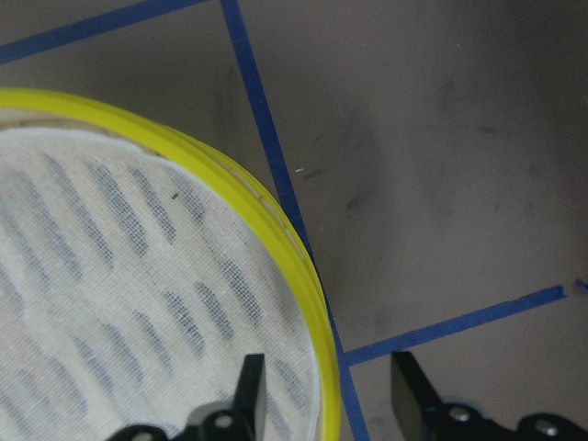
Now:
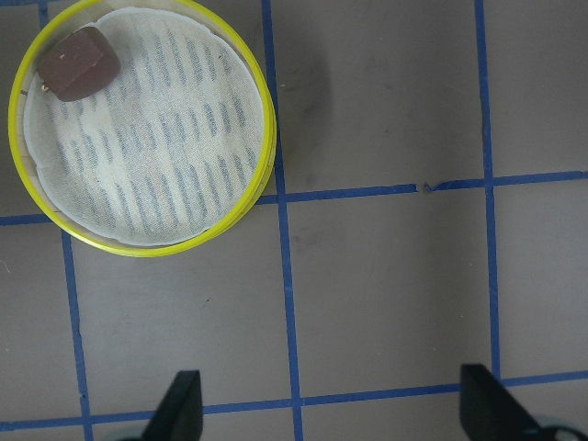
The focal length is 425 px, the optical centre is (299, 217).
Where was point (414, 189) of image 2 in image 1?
[561, 294]
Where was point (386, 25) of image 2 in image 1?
[462, 20]
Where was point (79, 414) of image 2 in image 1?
out of view
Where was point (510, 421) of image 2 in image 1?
on the gripper
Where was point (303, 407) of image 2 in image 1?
out of view
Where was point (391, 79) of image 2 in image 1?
[489, 115]
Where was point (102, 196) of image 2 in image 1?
out of view
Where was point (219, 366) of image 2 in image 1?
out of view
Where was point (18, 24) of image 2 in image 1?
out of view
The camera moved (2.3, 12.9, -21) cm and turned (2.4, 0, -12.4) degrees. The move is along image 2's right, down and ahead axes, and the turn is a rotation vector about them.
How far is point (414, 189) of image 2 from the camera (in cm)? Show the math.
In image 1: (561, 294)
Lens distortion: small
With the camera's turn undone = (561, 294) rotated by (-2.4, 0, 12.4) degrees = (539, 368)
Parallax in y = 368 - 189 = 179 px
Pixels from centre = 368 - 217 = 151 px
Depth = (focal length * move down - pixels from centre * move ahead) / parallax = (425 * 12.9 - 151 * (-21)) / 179 = (5482.5 - (-3171)) / 179 = 8653.5 / 179 = 48.3 cm
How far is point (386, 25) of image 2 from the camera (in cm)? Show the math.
In image 1: (462, 20)
Lens distortion: small
With the camera's turn undone = (462, 20) rotated by (-2.4, 0, 12.4) degrees = (495, 80)
Parallax in x = 495 - 386 = 109 px
Pixels from centre = 495 - 299 = 196 px
Depth = (focal length * move right - pixels from centre * move ahead) / parallax = (425 * 2.3 - 196 * (-21)) / 109 = (977.5 - (-4116)) / 109 = 5093.5 / 109 = 46.7 cm
